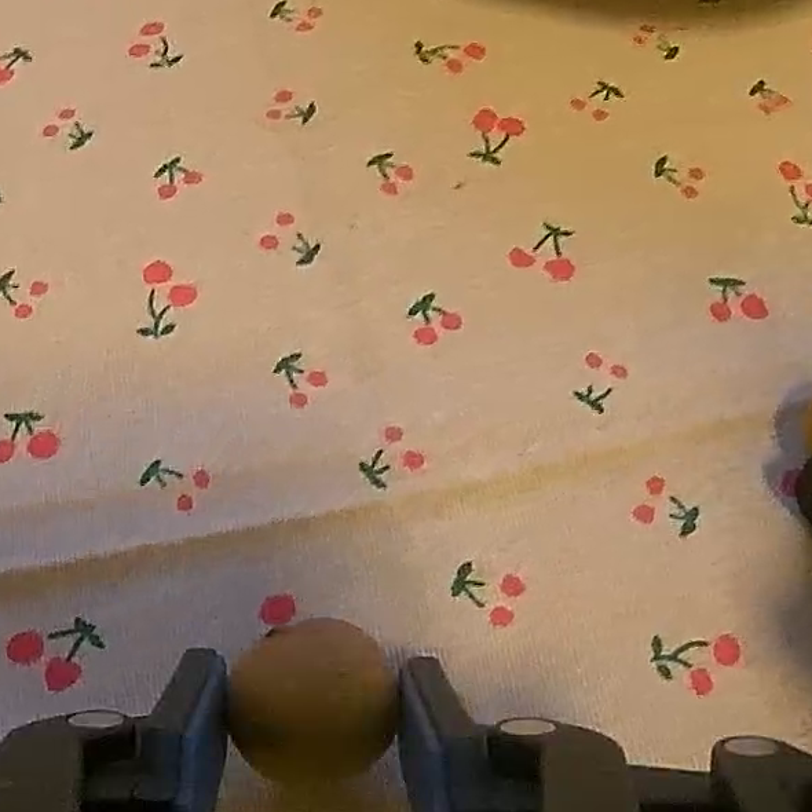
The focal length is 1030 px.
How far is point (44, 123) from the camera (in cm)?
23.8
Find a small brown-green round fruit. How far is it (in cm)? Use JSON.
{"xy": [313, 703], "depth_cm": 14.4}
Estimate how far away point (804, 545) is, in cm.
18.5
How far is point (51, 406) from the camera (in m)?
0.203
